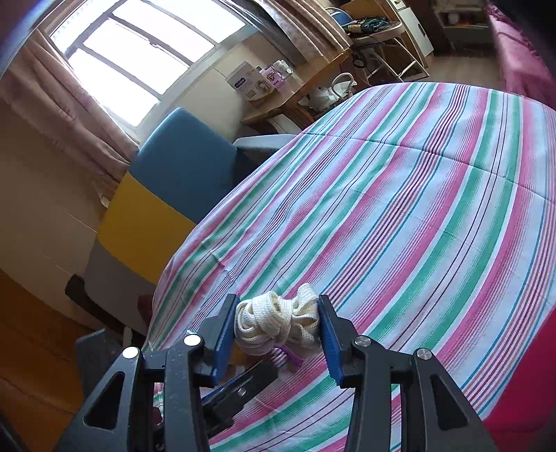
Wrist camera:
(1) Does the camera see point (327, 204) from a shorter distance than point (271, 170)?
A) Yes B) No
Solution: A
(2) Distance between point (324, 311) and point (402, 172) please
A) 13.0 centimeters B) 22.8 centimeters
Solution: B
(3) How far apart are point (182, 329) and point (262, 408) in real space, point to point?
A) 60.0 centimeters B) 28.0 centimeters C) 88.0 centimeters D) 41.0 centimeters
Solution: B
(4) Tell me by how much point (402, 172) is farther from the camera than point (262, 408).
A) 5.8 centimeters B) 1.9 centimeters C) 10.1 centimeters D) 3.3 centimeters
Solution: D
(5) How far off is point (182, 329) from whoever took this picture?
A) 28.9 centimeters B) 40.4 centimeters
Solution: B
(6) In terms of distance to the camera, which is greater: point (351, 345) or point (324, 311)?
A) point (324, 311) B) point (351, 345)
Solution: A
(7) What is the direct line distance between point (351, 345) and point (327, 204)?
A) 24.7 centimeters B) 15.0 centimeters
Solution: A
